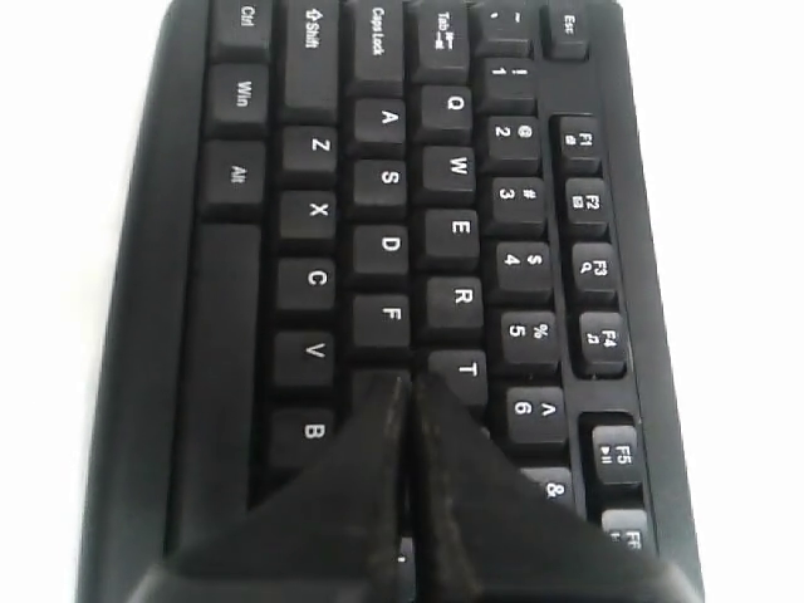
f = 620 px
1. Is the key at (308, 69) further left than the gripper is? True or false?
True.
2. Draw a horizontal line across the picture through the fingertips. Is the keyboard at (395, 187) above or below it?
In the picture, the keyboard at (395, 187) is above the fingertips.
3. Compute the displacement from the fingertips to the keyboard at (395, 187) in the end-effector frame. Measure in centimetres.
Roughly 0.3 cm left, 3.8 cm up and 6.2 cm forward.
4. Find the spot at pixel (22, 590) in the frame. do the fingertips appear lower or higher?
In the frame, the fingertips appear higher than the spot at pixel (22, 590).
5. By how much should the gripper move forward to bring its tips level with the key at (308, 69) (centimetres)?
Approximately 8.1 cm.
